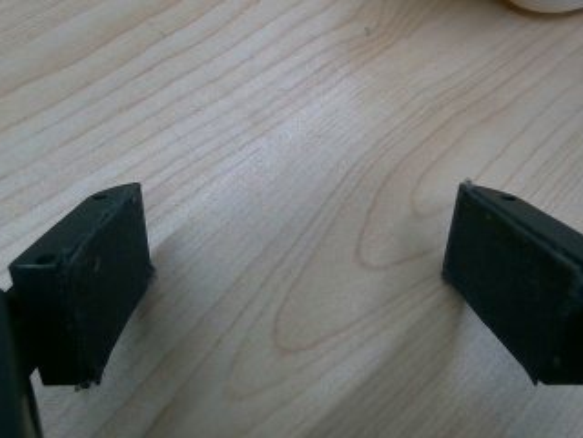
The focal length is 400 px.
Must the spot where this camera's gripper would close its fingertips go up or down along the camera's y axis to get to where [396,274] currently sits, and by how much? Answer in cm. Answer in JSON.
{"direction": "down", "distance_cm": 1.9}

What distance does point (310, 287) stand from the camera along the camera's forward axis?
4.03 inches

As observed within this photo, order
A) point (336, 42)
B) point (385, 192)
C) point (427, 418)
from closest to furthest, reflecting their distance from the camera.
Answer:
point (427, 418) → point (385, 192) → point (336, 42)

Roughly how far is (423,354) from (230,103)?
0.296ft

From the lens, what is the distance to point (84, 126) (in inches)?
4.63

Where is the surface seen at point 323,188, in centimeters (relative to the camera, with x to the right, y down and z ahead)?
(0.9, -0.9, 11.3)

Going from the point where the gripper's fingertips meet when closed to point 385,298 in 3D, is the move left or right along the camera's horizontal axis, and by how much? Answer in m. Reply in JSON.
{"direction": "right", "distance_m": 0.025}

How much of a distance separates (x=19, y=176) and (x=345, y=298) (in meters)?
0.10

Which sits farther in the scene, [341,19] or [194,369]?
[341,19]

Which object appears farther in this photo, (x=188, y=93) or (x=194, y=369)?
(x=188, y=93)

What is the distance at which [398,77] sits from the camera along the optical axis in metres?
0.13

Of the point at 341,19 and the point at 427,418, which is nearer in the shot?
the point at 427,418

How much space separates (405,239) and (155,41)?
10.5 cm

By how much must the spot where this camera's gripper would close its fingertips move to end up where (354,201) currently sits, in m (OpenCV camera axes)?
(0.019, 0.000, 0.004)

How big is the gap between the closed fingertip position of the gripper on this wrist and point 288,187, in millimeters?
7

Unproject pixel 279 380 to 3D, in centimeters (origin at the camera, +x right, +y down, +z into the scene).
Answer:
(-0.3, 3.8, 9.3)

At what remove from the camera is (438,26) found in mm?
141

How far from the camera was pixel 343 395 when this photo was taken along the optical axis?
9.3cm

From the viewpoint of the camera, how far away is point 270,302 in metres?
0.10

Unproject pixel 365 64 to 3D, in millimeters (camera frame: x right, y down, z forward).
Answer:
(24, -51, 132)

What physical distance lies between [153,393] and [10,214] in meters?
0.06

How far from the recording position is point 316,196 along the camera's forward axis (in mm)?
112

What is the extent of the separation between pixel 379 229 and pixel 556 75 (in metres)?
0.08

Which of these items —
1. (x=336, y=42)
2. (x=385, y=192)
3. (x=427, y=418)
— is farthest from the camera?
(x=336, y=42)

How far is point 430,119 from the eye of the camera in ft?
0.41

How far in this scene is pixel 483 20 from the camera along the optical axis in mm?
144
